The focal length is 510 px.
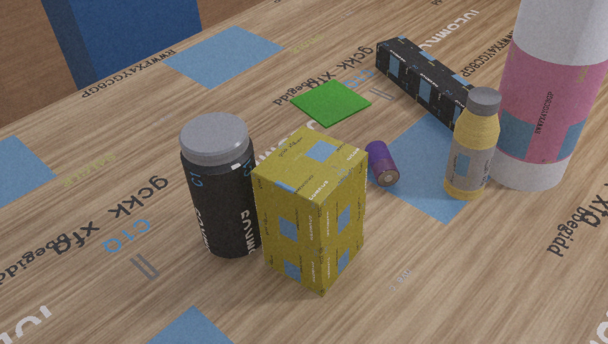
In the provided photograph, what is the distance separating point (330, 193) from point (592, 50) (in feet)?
0.84

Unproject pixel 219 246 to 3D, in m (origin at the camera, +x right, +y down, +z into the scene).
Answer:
(-0.079, 0.070, 0.481)

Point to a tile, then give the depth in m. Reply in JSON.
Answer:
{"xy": [330, 103], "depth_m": 0.675}

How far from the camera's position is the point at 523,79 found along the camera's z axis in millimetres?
474

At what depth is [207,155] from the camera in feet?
1.33

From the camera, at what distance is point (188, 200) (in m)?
0.56

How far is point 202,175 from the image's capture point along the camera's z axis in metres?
0.42

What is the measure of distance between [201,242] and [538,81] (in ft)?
1.17

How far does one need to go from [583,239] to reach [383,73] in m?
0.34

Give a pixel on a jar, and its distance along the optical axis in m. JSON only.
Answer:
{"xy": [221, 182], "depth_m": 0.423}

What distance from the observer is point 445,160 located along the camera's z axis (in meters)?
0.59

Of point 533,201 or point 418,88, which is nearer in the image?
point 533,201

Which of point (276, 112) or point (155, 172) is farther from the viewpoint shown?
point (276, 112)

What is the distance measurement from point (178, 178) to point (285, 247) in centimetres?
19.6

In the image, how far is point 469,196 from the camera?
1.759 feet

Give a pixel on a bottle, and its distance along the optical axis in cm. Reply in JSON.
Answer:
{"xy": [473, 145], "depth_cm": 49.0}

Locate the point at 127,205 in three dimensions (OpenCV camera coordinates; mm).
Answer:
(-193, 37, 559)

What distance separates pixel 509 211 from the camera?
0.53 metres

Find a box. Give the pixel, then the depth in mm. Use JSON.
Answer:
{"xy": [311, 207], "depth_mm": 386}

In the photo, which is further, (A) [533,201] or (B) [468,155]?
(A) [533,201]

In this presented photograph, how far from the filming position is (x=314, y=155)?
419mm
